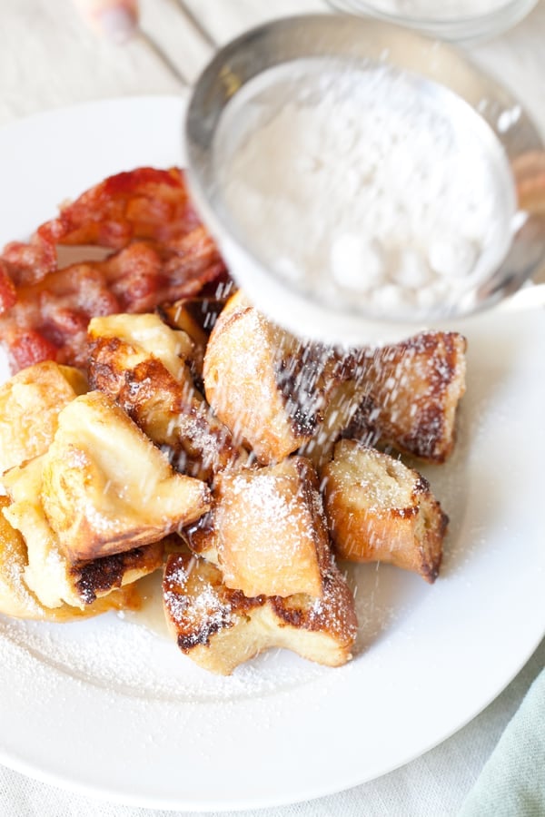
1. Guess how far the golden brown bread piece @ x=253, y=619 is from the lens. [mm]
521
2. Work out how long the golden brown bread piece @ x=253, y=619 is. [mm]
69
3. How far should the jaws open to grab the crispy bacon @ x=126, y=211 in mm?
28
